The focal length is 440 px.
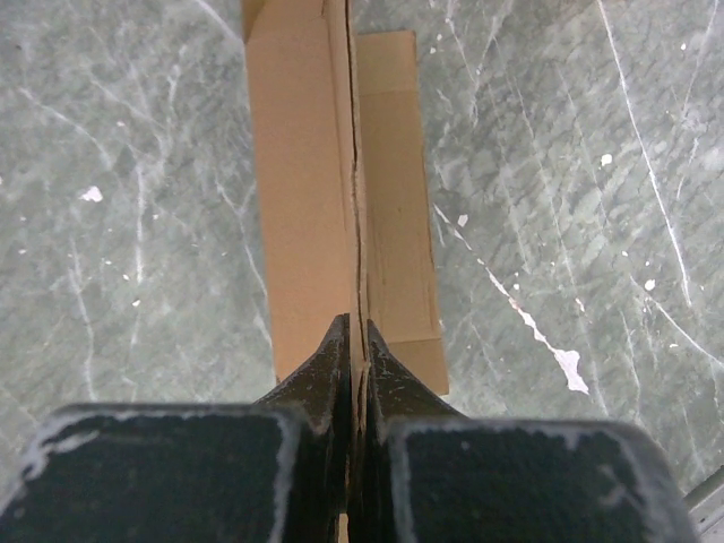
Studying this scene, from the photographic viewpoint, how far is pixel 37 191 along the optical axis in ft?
1.008

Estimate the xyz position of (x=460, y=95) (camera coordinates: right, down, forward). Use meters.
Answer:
(0.071, -0.126, 0.311)

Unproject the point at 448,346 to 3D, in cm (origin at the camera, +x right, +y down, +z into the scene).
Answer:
(6.2, 5.1, 31.1)

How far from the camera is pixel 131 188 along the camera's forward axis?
12.13 inches

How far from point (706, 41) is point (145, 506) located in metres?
0.425

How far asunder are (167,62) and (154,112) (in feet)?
0.119

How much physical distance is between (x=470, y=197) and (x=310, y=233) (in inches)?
4.50

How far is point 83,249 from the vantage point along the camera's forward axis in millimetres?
308

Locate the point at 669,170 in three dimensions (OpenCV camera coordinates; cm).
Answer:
(22.0, -7.4, 31.3)

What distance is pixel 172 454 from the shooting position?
0.037 m

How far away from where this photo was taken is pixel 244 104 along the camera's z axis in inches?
12.16

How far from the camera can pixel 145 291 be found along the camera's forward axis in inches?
12.14

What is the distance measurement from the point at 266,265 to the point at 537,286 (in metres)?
0.191

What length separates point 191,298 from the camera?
309mm

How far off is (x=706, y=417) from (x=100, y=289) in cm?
44.0

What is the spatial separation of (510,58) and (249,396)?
0.302 m

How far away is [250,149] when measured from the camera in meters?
0.309

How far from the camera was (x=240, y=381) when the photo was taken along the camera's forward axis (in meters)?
0.309
